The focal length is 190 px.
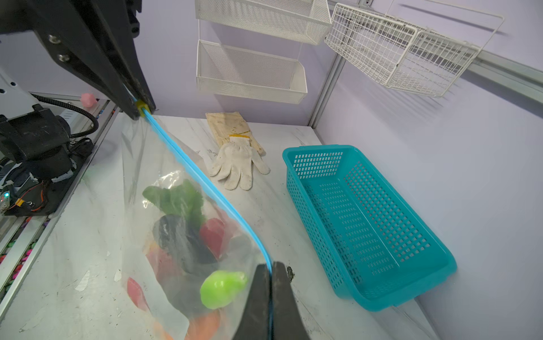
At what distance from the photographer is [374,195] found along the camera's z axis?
52.1cm

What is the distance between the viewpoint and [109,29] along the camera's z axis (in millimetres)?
131

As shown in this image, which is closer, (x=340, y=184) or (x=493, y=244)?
(x=493, y=244)

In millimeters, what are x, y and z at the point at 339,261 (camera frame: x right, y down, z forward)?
(121, 154, 322)

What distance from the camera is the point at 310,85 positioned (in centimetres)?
75.1

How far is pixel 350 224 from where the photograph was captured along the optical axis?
510 millimetres

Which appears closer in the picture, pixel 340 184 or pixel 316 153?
pixel 316 153

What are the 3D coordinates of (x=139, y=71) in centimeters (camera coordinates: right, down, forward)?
(-9.9, -6.7, 14.6)

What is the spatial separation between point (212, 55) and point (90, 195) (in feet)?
1.514

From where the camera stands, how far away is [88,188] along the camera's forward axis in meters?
0.417

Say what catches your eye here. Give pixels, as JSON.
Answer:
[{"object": "food", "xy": [188, 235]}]

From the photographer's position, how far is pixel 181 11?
20.73 inches

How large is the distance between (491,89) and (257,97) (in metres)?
0.499

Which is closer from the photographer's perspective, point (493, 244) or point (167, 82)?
point (493, 244)

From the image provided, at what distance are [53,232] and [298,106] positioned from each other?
0.771 meters

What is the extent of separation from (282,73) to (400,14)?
346 mm

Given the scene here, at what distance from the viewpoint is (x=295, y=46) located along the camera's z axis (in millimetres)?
636

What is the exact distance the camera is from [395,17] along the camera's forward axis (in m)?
0.503
